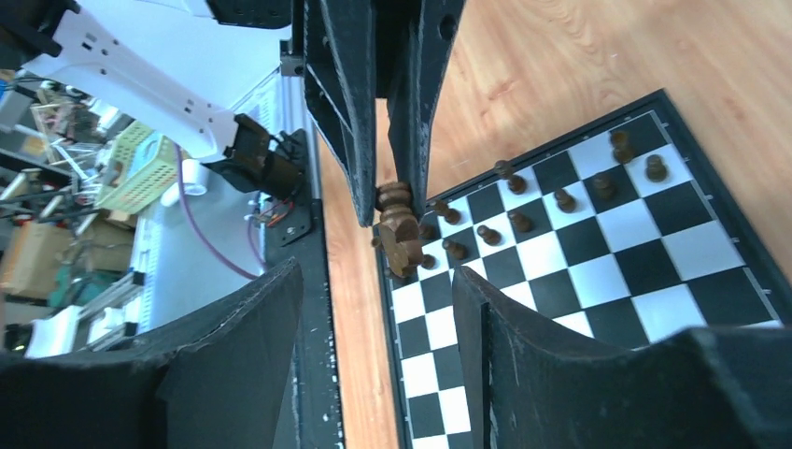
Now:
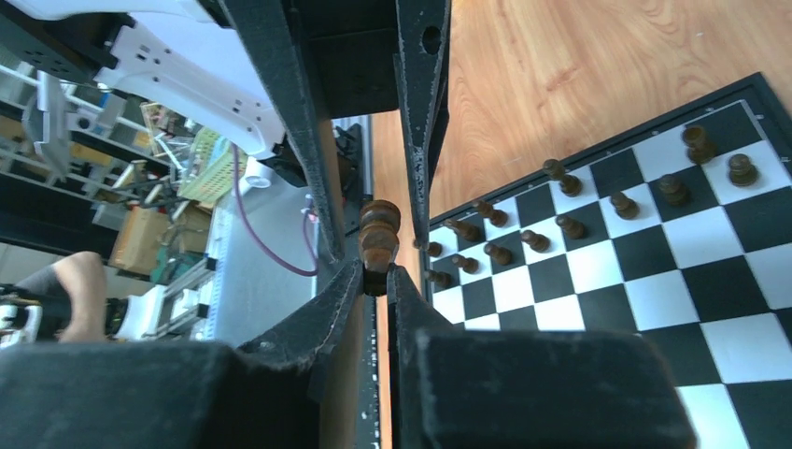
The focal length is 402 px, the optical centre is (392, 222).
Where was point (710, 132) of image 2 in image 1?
[630, 136]
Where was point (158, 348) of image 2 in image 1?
on the gripper
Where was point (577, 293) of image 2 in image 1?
[528, 280]
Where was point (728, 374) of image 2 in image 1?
[655, 337]
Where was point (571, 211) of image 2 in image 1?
[518, 207]
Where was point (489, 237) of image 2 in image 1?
[444, 234]
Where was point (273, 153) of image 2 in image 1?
[223, 156]
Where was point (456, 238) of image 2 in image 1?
hidden
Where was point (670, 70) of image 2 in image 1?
[592, 84]
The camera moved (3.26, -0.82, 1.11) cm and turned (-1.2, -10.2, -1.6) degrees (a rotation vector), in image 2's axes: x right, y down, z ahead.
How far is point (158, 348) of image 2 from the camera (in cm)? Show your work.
In image 1: it moves with the camera, so can't triangulate
Depth: about 3.4 cm
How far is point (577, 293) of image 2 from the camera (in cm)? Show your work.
In image 1: (528, 280)
Lens distortion: small
With the camera's turn undone = (528, 280) rotated by (1.2, 10.2, 1.6) degrees = (611, 281)
Parallax in x = 611 - 577 = 34 px
Pixels from centre = 611 - 392 = 219 px
Depth = (focal length * move right - pixels from centre * move ahead) / parallax = (402 * 3.26 - 219 * 1.11) / 34 = (1310.52 - 243.09) / 34 = 1067.43 / 34 = 31.4 cm
